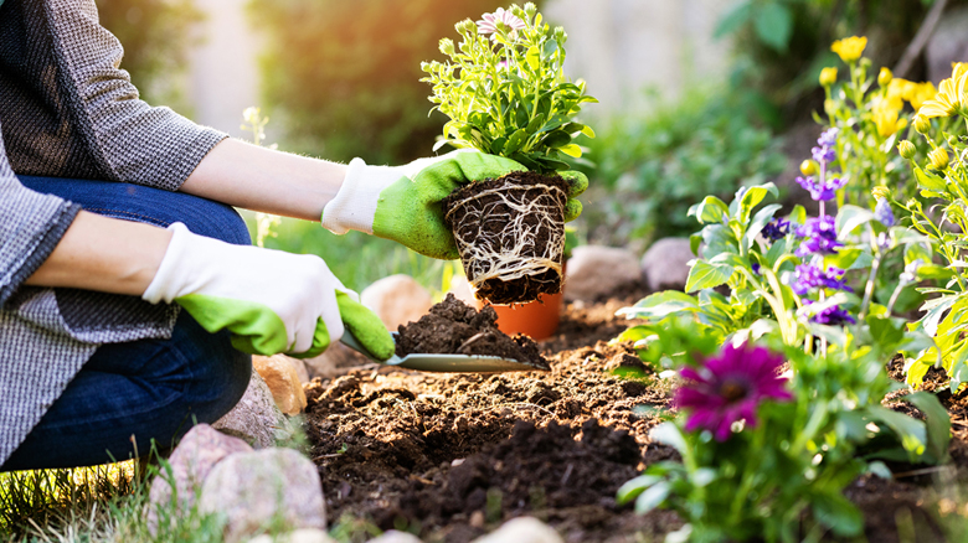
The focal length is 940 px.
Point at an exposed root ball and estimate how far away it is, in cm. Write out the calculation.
Location: (510, 234)
Opposite edges: (504, 176), (518, 303)
Apparent span = √((518 - 504)² + (303 - 176)²) = 128 px
Physical span ≈ 9.7 cm
Distance from the camera = focal length · physical span / apparent span = 940 · 9.7 / 128 = 71.2 cm
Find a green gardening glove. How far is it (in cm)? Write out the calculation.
Location: (421, 197)
Opposite edges: (324, 212), (585, 177)
Apparent span = √((585 - 324)² + (212 - 177)²) = 263 px
Physical span ≈ 20.8 cm
Distance from the camera = focal length · physical span / apparent span = 940 · 20.8 / 263 = 74.3 cm
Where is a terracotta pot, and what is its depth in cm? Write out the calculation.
Location: (530, 315)
Opposite edges: (478, 310), (560, 311)
Apparent span = √((560 - 478)² + (311 - 310)²) = 82 px
Physical span ≈ 8.8 cm
Distance from the camera = focal length · physical span / apparent span = 940 · 8.8 / 82 = 100.9 cm
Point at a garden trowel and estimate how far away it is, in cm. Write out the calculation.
Location: (447, 360)
Opposite edges: (340, 340), (549, 370)
Apparent span = √((549 - 340)² + (370 - 340)²) = 211 px
Physical span ≈ 15.4 cm
Distance from the camera = focal length · physical span / apparent span = 940 · 15.4 / 211 = 68.6 cm
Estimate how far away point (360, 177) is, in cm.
74.7
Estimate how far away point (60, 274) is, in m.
0.573
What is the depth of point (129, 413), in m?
0.621
